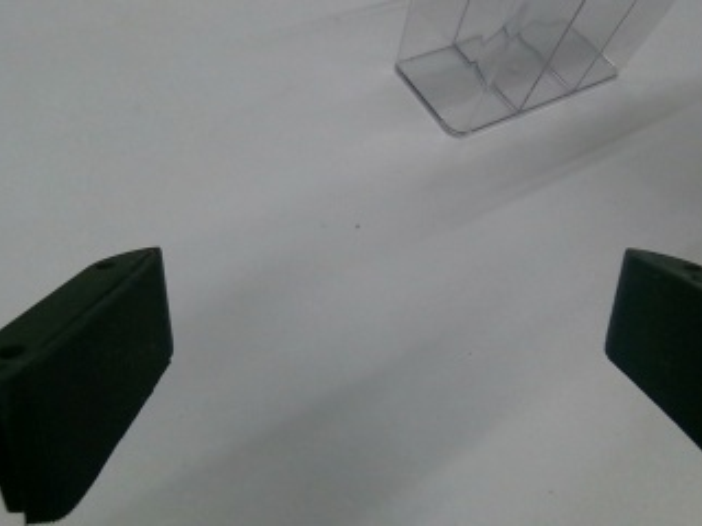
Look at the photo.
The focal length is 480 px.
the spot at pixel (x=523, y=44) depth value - 202 millimetres
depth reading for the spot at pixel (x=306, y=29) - 261 millimetres
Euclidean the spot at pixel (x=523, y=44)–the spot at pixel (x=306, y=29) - 120 millimetres
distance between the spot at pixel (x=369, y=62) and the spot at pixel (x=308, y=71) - 34 millimetres
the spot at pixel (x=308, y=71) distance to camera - 247 millimetres
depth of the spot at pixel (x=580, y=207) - 225 millimetres
